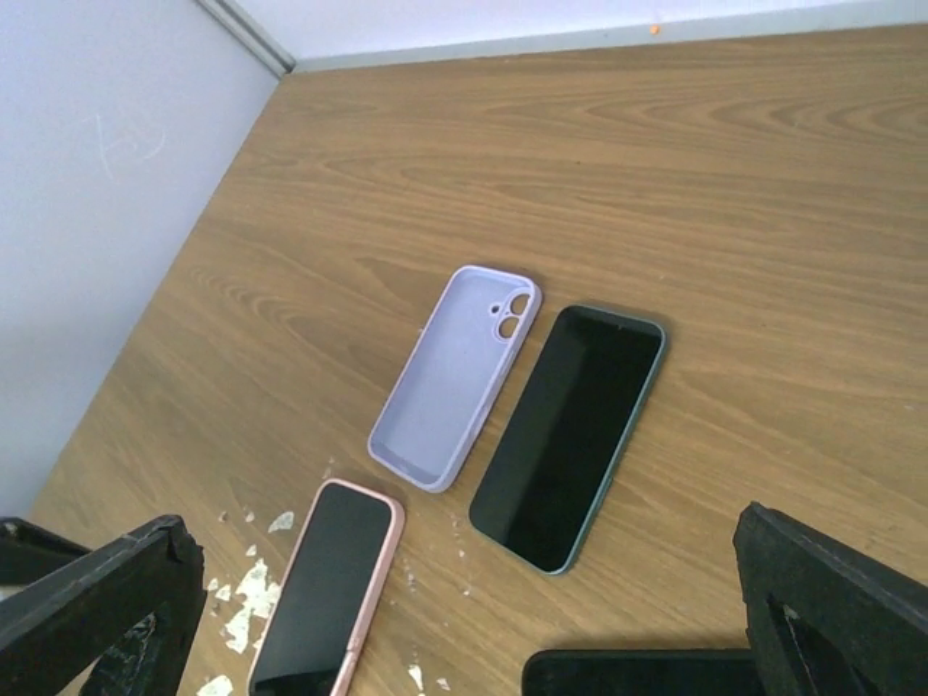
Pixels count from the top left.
sensor-to-pink case seen at [398, 518] distance: 0.358 metres
lateral correction for the pink case seen at [398, 518]: left
the bare phone seen at [308, 656] gripper-relative location: 0.099 metres to the left; 0.253 metres down; 0.158 metres forward
fingertip distance (the lilac case seen at [427, 428]): 0.283 metres
